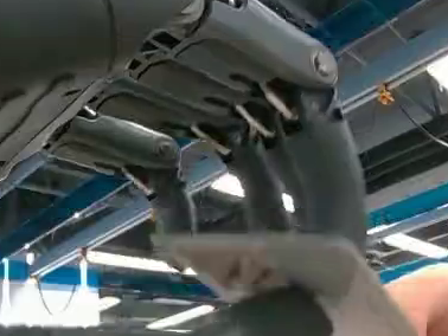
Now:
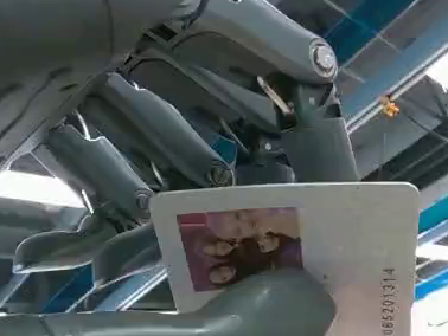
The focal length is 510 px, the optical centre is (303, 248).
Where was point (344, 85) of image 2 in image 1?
[345, 66]
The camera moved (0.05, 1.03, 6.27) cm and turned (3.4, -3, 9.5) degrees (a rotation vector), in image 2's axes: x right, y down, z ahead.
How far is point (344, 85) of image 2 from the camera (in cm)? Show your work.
Match in image 1: (345, 66)
Lens distortion: small
Without the rotation = (345, 66) rotated by (-3.4, 3, -9.5) degrees = (343, 92)
Parallax in y = 92 - 85 = 7 px, too small to triangulate
Estimated depth ~ 256.5 cm
